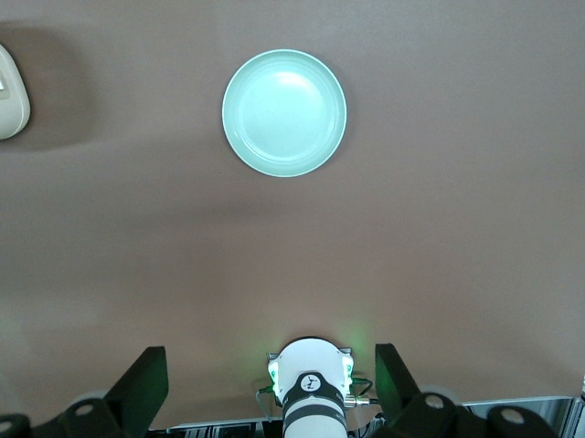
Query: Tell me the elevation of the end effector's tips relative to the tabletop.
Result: The drop is 18.9 inches.
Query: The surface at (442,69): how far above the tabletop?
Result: It's 0.0 inches up.
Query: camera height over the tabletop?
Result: The camera is at 23.8 inches.
